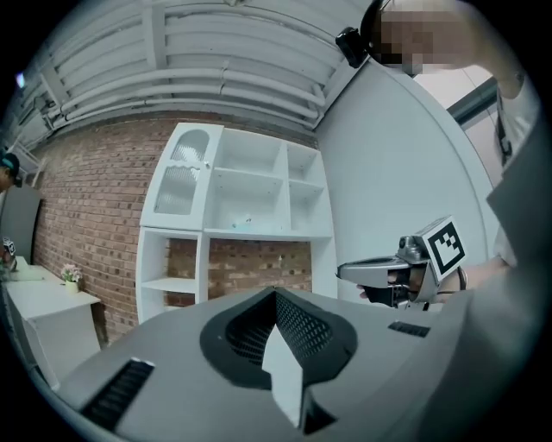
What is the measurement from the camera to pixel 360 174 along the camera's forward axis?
2.937 feet

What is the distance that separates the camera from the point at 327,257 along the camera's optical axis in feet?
2.53

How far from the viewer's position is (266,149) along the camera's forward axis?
34.15 inches

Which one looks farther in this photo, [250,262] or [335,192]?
[335,192]

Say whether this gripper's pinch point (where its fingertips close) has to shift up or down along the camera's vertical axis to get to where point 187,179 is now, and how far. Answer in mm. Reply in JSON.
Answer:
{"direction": "up", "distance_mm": 256}

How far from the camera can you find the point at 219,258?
78.6 cm

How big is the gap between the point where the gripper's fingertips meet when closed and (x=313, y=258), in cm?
85.8

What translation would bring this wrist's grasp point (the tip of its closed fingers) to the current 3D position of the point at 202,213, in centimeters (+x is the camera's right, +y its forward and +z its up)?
(-32.6, 40.5, 8.8)

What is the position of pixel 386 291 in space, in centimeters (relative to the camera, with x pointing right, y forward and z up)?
(17.6, 15.5, -11.1)

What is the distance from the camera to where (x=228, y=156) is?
0.90 meters

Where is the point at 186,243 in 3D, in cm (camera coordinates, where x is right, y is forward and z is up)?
(-56.9, 72.8, -13.6)

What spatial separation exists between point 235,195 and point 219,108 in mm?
1081

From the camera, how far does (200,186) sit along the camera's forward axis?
539 mm

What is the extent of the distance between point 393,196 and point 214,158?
108.2 centimetres

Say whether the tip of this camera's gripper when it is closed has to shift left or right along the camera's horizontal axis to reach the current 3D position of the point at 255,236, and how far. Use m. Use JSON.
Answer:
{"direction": "left", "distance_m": 0.118}

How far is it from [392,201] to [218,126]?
3.873 ft

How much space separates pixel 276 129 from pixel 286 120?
241 millimetres

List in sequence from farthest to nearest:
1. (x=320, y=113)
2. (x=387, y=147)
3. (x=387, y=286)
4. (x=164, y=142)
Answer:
(x=320, y=113) > (x=164, y=142) > (x=387, y=147) > (x=387, y=286)

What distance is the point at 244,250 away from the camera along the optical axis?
2.799ft

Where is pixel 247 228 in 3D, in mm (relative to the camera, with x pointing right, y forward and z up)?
(-145, 638, -34)

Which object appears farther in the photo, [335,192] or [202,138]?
[335,192]

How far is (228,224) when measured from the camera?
793mm

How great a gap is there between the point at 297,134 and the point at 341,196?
914 millimetres

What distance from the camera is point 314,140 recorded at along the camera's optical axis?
1431 millimetres

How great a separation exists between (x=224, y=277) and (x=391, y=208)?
1162 mm

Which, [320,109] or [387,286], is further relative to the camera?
[320,109]

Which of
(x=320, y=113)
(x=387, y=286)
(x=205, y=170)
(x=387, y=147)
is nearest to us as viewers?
(x=387, y=286)
